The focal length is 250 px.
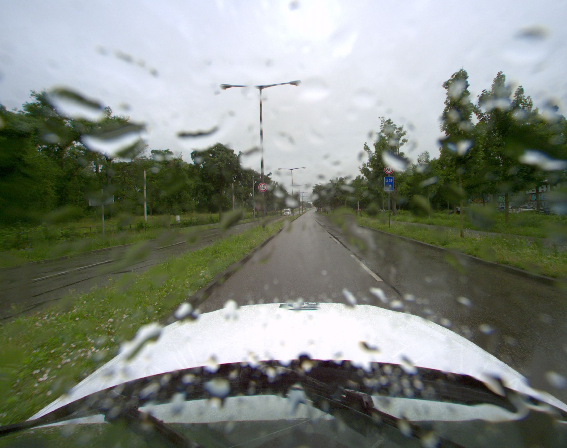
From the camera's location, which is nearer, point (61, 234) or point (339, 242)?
point (339, 242)

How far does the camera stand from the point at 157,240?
18.0 m

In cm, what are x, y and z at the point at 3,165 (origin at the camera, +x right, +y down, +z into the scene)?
(-1022, -215, 950)

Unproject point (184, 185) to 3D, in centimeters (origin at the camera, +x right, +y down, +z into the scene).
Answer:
(-858, -334, 2183)

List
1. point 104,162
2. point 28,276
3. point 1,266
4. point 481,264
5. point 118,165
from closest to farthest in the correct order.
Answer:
1. point 481,264
2. point 1,266
3. point 28,276
4. point 104,162
5. point 118,165

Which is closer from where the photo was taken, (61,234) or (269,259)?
(269,259)

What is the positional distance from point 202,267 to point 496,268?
23.8ft

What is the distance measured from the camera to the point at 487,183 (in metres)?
13.7

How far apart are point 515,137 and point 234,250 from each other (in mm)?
15198

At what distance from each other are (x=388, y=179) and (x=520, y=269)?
11184 mm

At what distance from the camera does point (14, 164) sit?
966 centimetres

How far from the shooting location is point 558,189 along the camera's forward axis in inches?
1387

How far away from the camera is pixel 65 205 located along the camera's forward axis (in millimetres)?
36639

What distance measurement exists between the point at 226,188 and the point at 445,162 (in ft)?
104

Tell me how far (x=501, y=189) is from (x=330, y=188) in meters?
38.0

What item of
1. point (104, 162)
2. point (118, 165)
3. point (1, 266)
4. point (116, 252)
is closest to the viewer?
point (1, 266)

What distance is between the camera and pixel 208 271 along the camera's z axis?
5545 millimetres

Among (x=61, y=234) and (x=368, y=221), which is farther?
(x=368, y=221)

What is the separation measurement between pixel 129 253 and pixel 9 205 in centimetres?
1751

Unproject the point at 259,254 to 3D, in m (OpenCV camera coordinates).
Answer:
(-0.81, 1.00, 8.58)

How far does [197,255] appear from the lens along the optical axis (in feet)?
25.0

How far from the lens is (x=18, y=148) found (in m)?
10.3

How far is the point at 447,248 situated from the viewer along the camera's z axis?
27.4 feet
